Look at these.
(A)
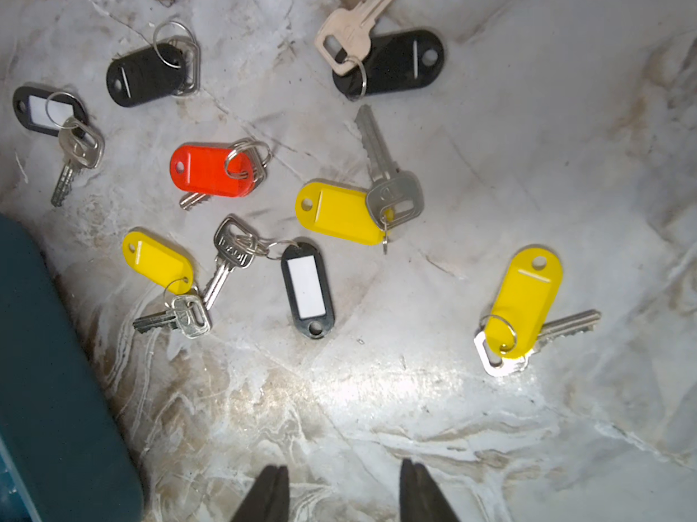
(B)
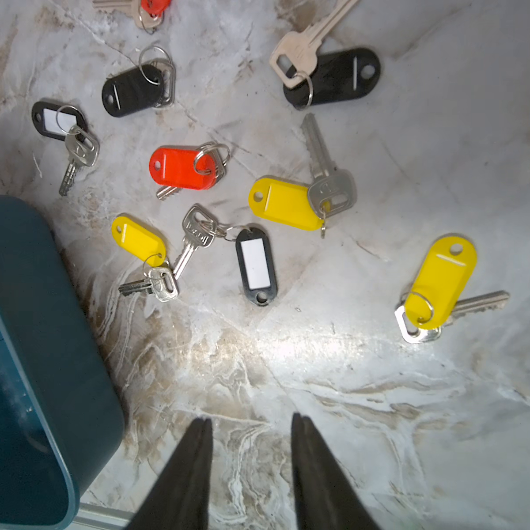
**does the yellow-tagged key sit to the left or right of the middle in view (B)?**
Right.

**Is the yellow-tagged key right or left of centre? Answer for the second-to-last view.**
Left.

